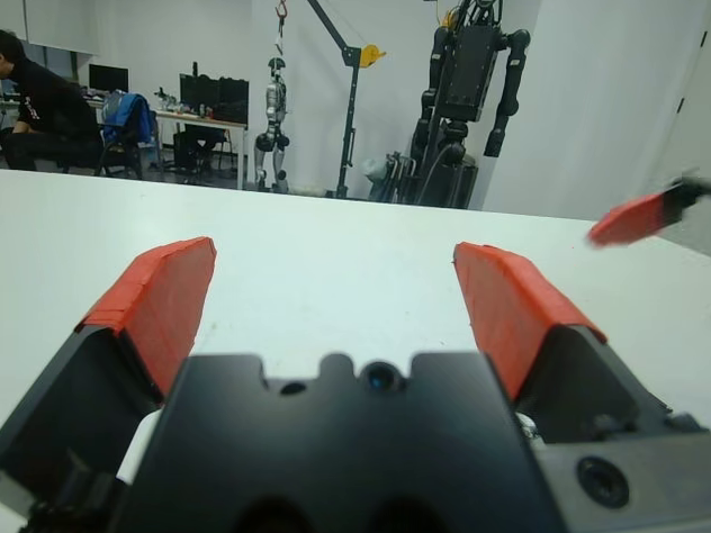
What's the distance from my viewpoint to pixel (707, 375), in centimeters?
About 29.5 centimeters
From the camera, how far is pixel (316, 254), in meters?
About 0.425 meters
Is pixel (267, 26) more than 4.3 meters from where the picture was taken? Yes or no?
No
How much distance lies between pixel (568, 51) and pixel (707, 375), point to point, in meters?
About 2.758 meters
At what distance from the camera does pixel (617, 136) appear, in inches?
About 99.7 inches
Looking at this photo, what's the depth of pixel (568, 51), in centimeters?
About 232.6 centimeters
